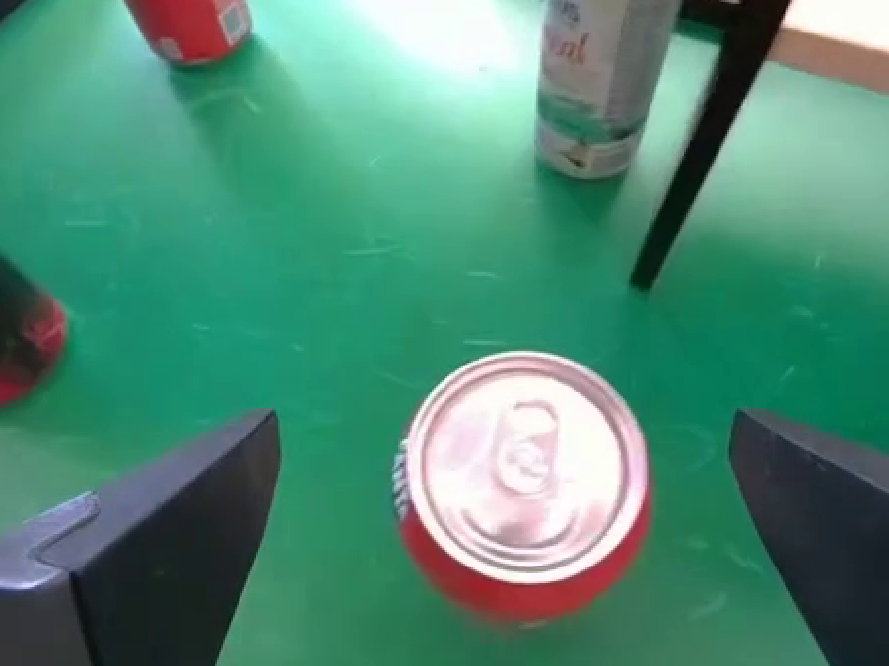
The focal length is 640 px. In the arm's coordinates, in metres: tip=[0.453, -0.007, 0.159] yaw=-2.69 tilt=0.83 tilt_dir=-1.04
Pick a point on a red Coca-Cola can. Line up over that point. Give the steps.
Red Coca-Cola can: pixel (523, 497)
Where the gripper would land: (524, 500)
Error right in the picture ≈ 0.000 m
Error up in the picture ≈ 0.000 m
Picture right, in the arm's axes = (cos(yaw), sin(yaw)) = (cos(-2.69), sin(-2.69)) = (-0.900, -0.436)
Picture up, in the arm's axes = (-sin(yaw), cos(yaw)) = (0.436, -0.900)
Move = error right × picture right + error up × picture up = 0.000 × (-0.900, -0.436) + 0.000 × (0.436, -0.900) = (0.000, 0.000) m
Target = tip + move = (0.453, -0.007) + (0.000, 0.000) = (0.453, -0.007) m
Length of the move = √(0.000² + 0.000²) = 0.000 m
Lined up before the move (within 0.02 m)? 0.000 < 0.02, so yes
